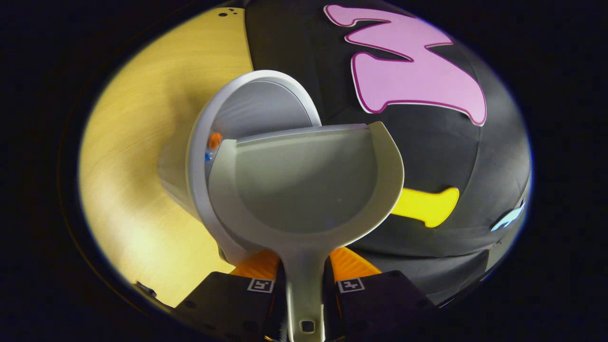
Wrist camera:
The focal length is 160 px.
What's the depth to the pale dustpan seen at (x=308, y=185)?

Maybe 0.157 metres.

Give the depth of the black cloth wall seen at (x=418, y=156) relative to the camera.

Close to 0.289 metres.

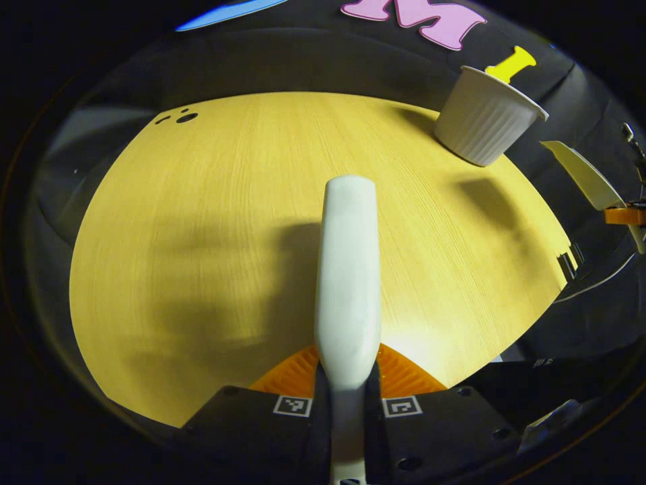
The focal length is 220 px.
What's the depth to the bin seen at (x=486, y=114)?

Maybe 0.247 metres.

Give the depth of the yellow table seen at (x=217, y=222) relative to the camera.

Close to 0.216 metres.

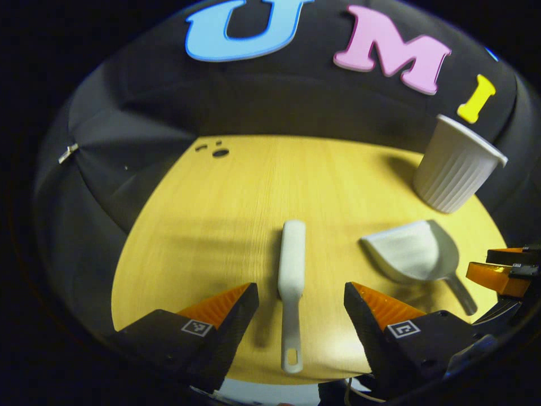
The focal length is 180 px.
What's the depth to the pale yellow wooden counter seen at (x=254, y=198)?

Maybe 0.388 metres.

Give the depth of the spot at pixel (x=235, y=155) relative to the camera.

Close to 0.525 metres.

